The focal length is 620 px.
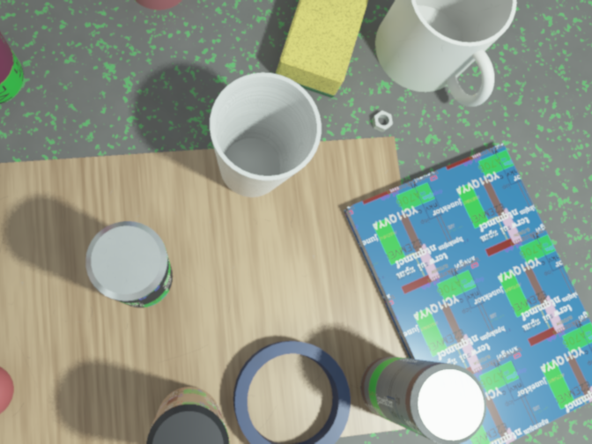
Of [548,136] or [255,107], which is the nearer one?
[255,107]

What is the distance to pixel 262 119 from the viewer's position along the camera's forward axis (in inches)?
20.77

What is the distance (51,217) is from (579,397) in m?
0.488

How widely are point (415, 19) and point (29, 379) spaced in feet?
1.422

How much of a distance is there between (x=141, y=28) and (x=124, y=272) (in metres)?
0.275

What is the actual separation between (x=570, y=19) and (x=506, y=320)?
0.316 metres

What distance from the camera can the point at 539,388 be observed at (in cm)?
55.9

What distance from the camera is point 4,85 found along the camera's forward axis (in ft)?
1.672

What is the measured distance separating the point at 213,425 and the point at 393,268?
23.1cm

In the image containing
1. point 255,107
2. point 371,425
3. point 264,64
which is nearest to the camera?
point 255,107

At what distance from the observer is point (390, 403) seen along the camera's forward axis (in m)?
0.462

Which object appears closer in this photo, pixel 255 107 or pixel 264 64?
pixel 255 107

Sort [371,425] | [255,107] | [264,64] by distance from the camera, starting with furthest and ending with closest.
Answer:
1. [264,64]
2. [371,425]
3. [255,107]

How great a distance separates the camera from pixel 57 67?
1.811 ft

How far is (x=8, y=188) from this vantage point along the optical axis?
1.726 feet

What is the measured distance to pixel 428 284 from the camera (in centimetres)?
55.8

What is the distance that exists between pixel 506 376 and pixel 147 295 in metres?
0.329

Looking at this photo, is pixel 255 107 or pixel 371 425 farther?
pixel 371 425

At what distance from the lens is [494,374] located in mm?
554

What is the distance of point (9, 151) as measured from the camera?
532 millimetres

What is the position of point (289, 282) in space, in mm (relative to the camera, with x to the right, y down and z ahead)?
(-6, 53, 552)

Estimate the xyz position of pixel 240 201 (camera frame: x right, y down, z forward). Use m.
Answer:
(-0.050, -0.019, 0.558)

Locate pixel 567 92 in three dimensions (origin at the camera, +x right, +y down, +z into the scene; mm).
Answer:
(268, -127, 632)
